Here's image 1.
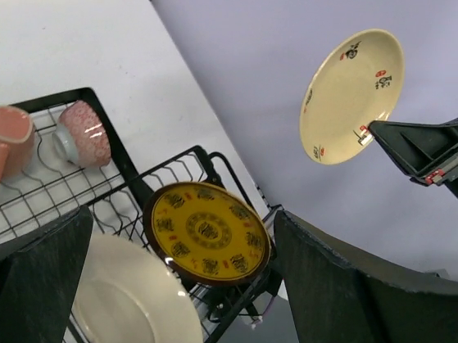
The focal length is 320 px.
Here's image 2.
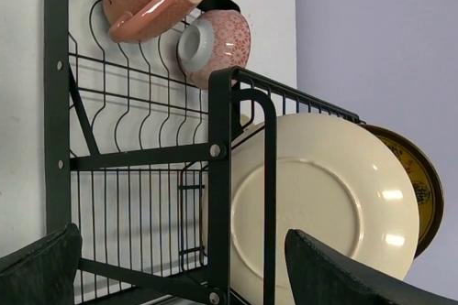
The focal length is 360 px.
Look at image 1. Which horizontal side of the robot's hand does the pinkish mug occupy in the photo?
Left.
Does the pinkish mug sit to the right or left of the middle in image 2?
Left.
